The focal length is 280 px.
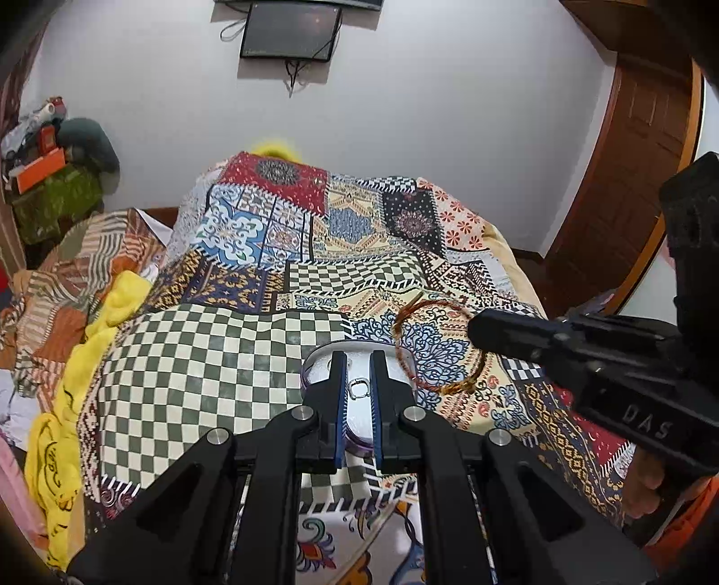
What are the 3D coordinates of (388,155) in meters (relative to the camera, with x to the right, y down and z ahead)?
(0.150, -0.698, 1.307)

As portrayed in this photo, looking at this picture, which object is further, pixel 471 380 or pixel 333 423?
pixel 471 380

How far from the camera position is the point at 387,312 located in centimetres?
32.0

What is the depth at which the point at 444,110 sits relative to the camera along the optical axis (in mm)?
1170

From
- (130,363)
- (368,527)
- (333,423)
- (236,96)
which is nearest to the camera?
(333,423)

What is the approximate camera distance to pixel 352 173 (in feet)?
4.409

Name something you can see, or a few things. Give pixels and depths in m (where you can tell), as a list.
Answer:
- open jewelry box (400, 369)
- yellow cloth (81, 383)
- red-and-gold beaded bracelet (438, 347)
- patchwork bedspread (202, 351): 0.214 m
- wooden door (638, 180)

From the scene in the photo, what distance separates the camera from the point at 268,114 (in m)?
1.043

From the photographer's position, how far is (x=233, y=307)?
0.274 m

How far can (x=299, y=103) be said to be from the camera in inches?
41.03

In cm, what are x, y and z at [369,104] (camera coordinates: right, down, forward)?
(4.6, -88.5, 110.4)

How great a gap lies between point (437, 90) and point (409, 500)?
1.524m

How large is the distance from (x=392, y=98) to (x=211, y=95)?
2.836ft

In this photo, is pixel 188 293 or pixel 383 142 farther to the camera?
pixel 383 142

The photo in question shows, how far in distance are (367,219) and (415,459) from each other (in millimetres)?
606

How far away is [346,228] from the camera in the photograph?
57.9 cm

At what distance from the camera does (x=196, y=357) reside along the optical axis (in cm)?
20.7
